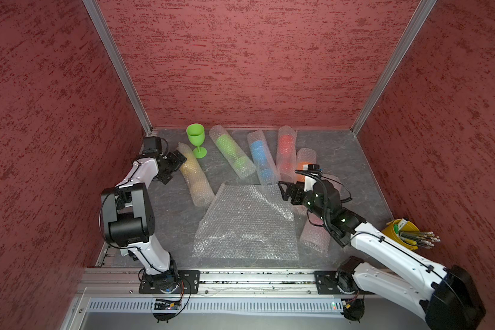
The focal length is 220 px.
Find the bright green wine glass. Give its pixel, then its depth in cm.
(196, 132), 106.7 cm
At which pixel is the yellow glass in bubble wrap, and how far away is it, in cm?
(201, 189), 89.6 cm
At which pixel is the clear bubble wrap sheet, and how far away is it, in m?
(238, 216), 0.906 m
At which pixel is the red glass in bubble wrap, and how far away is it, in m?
(286, 151), 1.039 m
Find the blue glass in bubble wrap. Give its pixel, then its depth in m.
(266, 167), 0.976 m
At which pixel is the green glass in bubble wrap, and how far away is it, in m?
(241, 165), 0.984 m
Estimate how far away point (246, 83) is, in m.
1.02
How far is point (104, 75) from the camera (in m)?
0.88
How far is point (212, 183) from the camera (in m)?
1.01
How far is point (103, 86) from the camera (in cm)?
86.0
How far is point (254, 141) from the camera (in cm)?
106.6
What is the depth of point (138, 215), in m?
0.48
